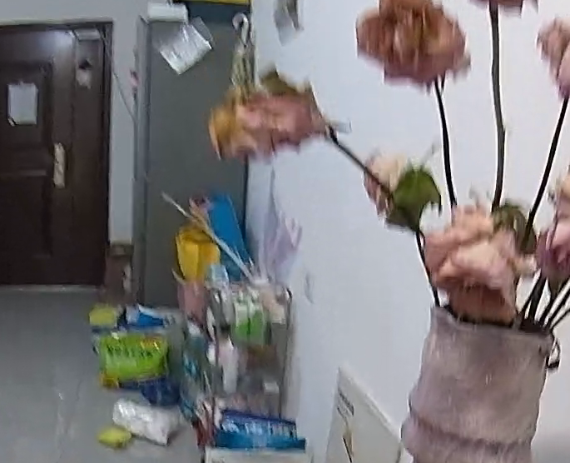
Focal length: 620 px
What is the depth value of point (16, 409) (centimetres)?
244.6 centimetres
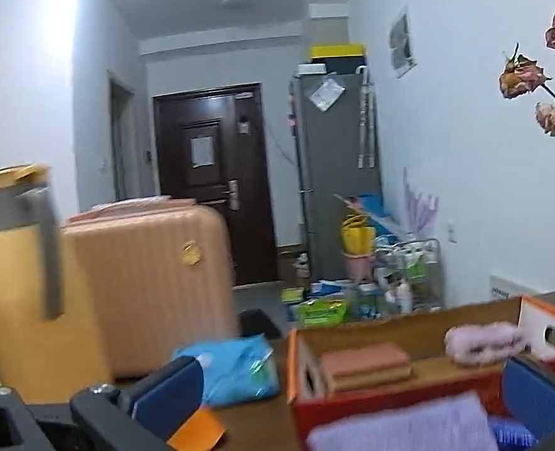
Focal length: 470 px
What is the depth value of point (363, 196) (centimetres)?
324.9 centimetres
